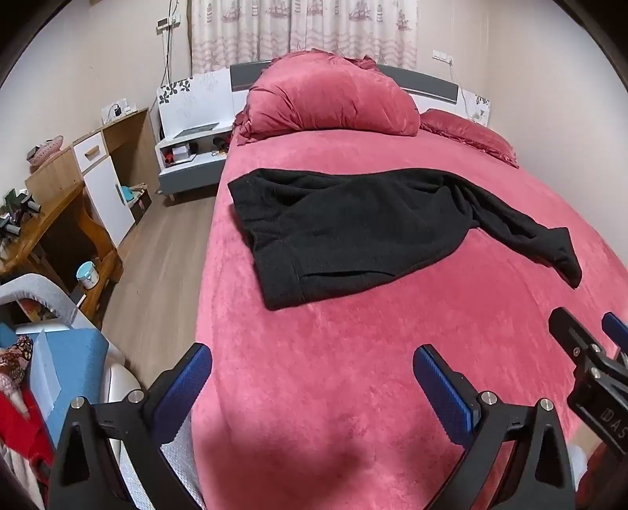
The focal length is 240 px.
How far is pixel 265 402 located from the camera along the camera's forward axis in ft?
0.719

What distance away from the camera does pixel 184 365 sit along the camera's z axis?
8.4 centimetres

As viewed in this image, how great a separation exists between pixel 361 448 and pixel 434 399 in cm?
15.3

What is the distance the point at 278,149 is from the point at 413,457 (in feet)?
2.789

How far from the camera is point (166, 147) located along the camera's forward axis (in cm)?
127.7

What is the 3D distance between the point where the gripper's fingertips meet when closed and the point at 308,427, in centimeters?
13.6

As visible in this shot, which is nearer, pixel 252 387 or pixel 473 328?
pixel 252 387

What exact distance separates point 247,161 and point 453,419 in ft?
2.547

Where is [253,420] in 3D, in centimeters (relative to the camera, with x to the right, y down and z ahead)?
(-5.9, 14.8, 20.5)

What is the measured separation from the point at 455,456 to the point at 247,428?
8.57 inches

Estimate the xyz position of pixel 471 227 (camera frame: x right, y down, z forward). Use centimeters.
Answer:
(33.6, -9.6, 41.9)

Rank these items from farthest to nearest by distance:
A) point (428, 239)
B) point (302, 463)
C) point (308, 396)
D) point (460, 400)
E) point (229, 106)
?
point (229, 106) → point (428, 239) → point (308, 396) → point (302, 463) → point (460, 400)

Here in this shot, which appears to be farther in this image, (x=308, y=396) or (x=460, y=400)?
(x=308, y=396)

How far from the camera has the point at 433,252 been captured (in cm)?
34.7

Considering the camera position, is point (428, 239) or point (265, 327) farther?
point (428, 239)

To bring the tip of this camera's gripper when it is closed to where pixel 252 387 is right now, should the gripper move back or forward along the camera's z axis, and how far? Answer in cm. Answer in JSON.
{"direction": "forward", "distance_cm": 10.0}

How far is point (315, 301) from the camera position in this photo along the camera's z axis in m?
0.308

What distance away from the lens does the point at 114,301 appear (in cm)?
89.6

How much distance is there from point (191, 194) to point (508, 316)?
6.158 feet

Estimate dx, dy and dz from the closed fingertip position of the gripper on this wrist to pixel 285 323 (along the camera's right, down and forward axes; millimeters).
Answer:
(-32, 26, 157)

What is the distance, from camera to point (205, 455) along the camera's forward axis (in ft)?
0.571

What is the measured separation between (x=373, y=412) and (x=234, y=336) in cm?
18.2

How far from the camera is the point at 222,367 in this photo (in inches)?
9.71

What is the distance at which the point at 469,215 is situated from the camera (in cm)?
41.6

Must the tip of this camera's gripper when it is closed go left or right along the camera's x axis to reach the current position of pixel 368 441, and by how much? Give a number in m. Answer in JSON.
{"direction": "right", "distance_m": 0.055}

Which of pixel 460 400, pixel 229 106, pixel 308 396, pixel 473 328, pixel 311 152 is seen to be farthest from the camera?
pixel 229 106

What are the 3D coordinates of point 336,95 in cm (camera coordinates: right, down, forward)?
(10.4, -76.8, 83.0)
